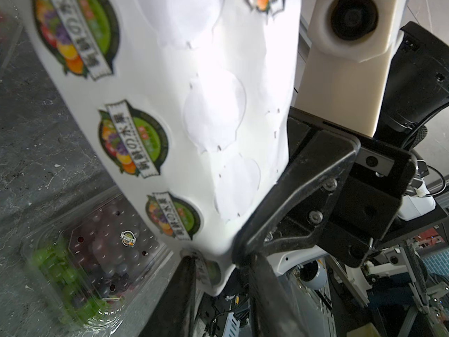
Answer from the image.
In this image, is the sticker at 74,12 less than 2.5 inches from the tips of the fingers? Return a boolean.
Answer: False
